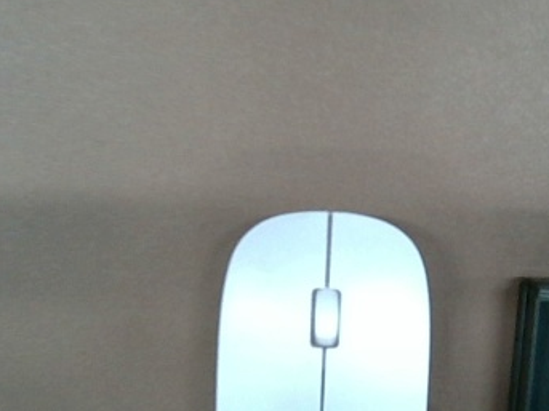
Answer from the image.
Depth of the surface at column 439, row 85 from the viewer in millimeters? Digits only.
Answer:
172
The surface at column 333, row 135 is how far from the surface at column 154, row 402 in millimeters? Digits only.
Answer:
96
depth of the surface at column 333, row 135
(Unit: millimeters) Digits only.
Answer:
176
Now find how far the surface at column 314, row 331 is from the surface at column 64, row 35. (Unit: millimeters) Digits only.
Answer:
106
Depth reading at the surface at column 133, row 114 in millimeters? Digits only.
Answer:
182
